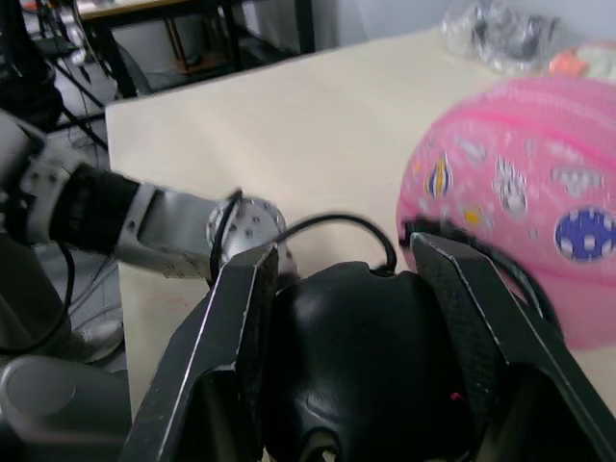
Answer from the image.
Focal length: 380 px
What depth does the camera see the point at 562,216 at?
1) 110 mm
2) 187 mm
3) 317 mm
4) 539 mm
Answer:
2
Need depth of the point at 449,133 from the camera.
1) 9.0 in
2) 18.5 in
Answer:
1
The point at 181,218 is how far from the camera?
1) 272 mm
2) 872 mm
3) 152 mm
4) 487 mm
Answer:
1
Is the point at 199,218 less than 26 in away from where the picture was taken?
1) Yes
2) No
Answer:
1
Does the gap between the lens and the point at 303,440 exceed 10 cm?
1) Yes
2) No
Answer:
2
